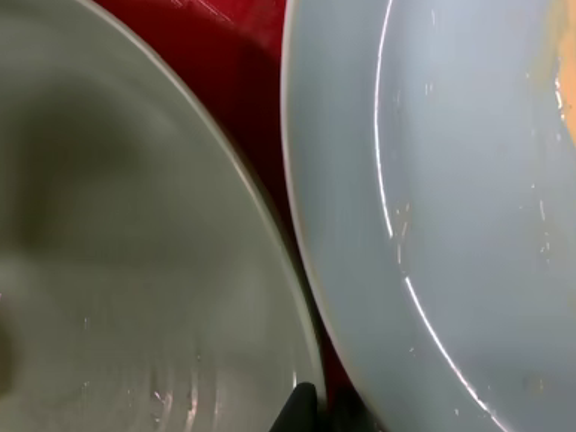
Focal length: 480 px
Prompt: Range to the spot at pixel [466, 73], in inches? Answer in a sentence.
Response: The distance between the lens and the spot at pixel [466, 73] is 3.4 inches.

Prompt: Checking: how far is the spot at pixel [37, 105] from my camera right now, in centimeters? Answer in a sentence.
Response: The camera is separated from the spot at pixel [37, 105] by 12.0 centimeters.

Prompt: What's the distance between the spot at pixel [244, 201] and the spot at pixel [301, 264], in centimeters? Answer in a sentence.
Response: Between the spot at pixel [244, 201] and the spot at pixel [301, 264], the distance is 1.8 centimeters.

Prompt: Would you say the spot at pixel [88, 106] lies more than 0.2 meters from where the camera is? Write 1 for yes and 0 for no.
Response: 0

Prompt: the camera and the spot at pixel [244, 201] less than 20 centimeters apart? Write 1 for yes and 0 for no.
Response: 1

